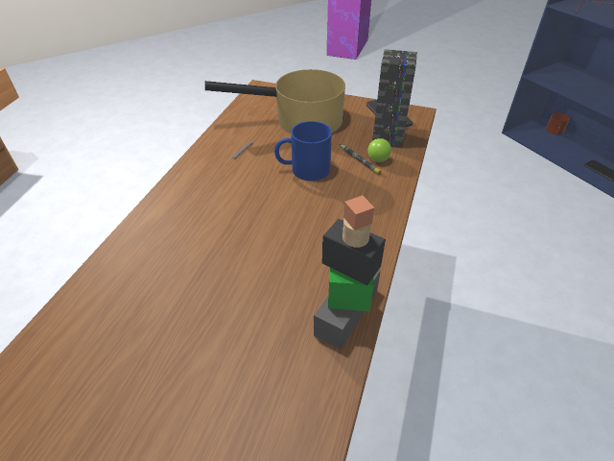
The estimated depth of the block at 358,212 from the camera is 0.550 metres.
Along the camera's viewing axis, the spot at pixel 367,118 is 1.153 metres out.
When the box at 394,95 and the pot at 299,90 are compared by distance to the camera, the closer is the box.
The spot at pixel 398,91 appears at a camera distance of 0.961 metres.
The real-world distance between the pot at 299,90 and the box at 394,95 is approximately 0.304 metres.
